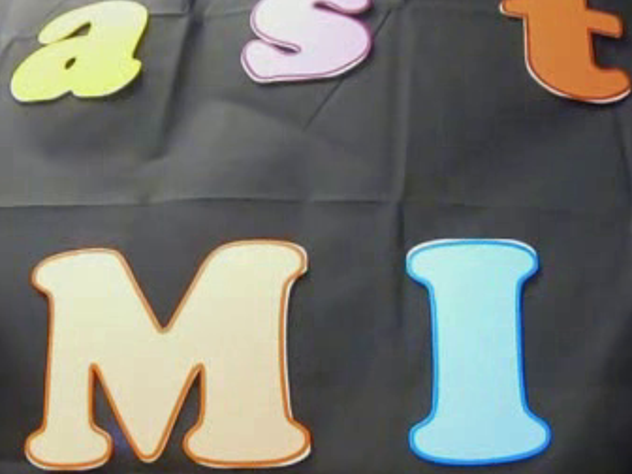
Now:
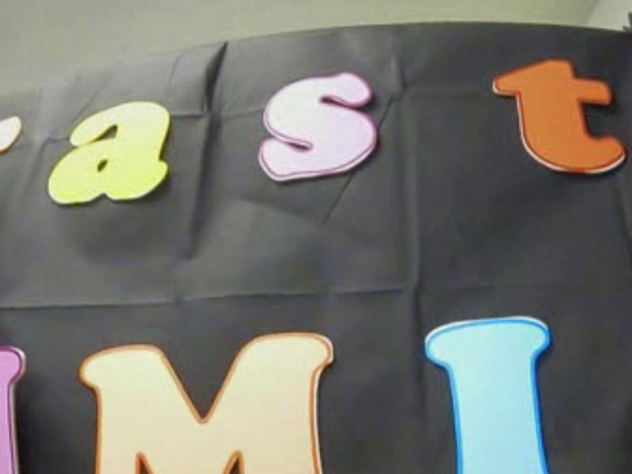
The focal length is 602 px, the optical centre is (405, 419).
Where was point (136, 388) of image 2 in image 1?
[92, 294]
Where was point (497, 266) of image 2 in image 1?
[488, 185]
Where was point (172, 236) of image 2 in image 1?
[140, 135]
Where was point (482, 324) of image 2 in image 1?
[468, 244]
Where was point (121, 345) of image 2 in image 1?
[78, 248]
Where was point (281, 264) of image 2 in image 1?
[256, 168]
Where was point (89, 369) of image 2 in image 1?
[42, 274]
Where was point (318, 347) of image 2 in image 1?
[292, 256]
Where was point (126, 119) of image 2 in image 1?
[101, 17]
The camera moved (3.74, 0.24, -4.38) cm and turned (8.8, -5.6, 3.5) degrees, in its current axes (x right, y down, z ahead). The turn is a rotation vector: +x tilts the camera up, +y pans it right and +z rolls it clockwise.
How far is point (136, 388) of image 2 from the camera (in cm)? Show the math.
In image 1: (92, 294)
Lens distortion: too large to triangulate
Estimated depth ≈ 77.3 cm
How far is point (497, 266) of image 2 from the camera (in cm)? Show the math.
In image 1: (488, 185)
Lens distortion: too large to triangulate
Estimated depth ≈ 82.1 cm
